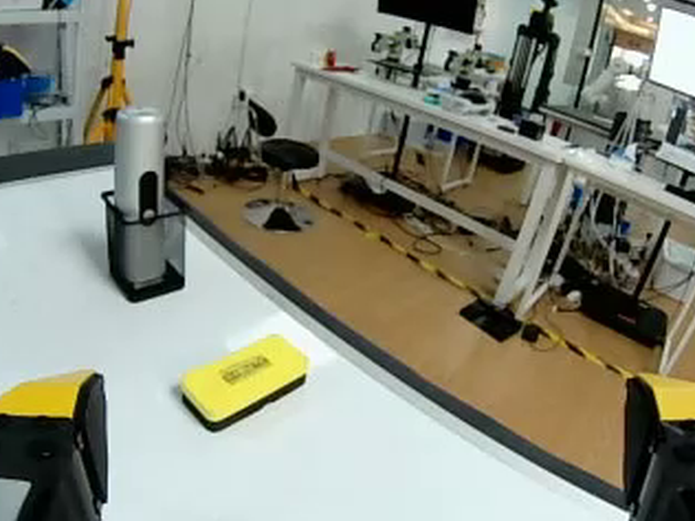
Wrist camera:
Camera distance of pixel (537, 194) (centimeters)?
171.5
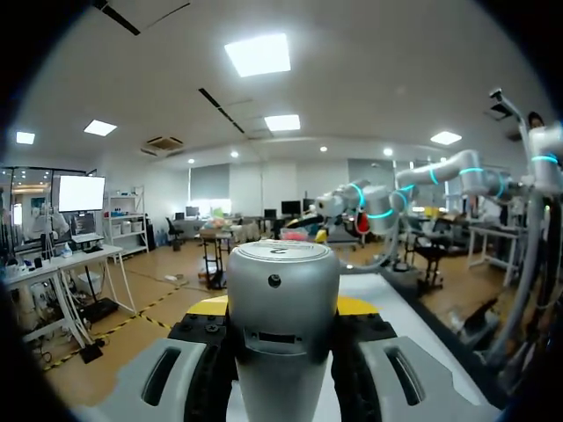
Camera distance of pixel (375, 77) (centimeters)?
163.6
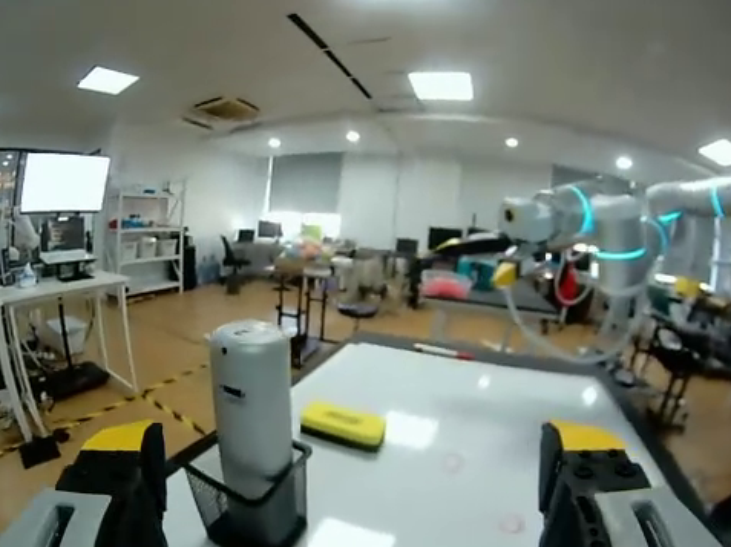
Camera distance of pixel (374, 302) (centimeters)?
397.8
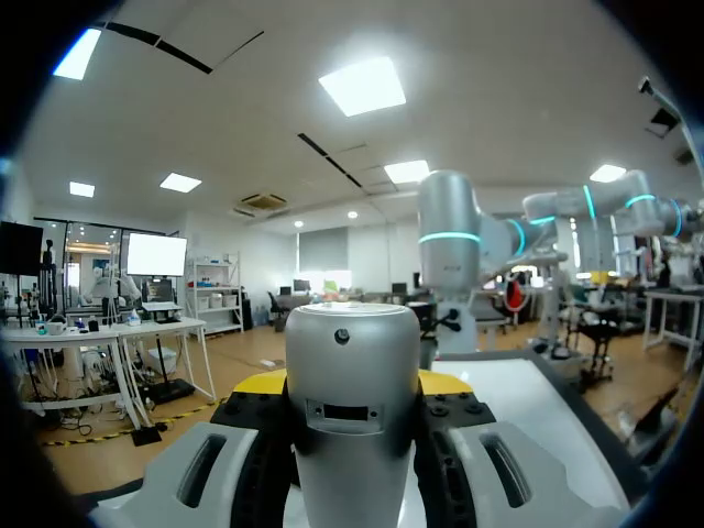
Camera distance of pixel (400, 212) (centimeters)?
486.4
